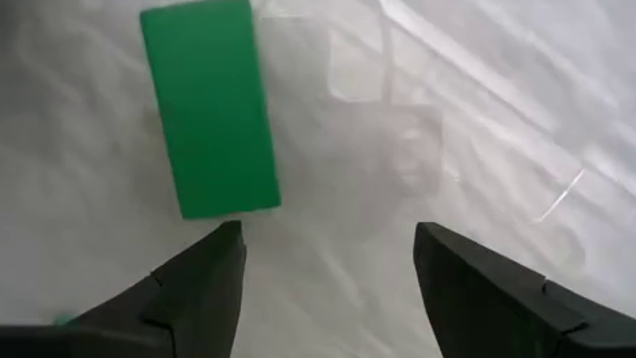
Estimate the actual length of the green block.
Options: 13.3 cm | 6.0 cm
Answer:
6.0 cm
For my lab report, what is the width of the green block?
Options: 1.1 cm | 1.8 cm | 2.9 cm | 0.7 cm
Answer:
2.9 cm
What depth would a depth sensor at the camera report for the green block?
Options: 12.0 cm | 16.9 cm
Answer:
12.0 cm
